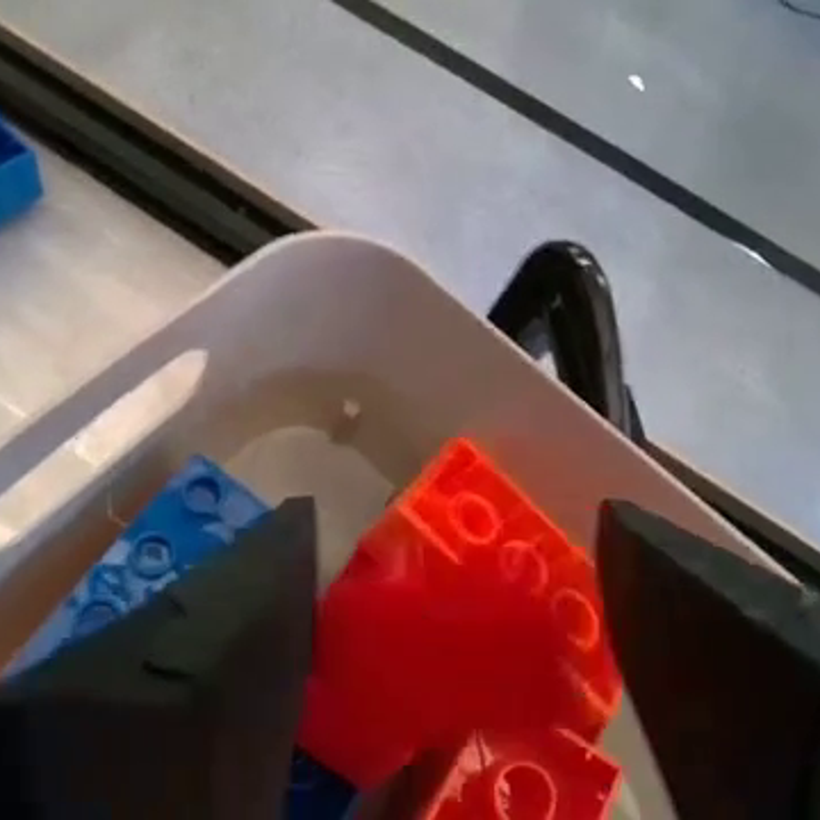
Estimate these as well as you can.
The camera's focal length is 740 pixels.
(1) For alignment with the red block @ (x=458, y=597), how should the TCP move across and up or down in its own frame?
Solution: right by 0.6 cm and down by 4.0 cm
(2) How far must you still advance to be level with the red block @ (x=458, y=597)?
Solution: 4.2 cm
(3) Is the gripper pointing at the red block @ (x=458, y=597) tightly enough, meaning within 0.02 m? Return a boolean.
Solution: false
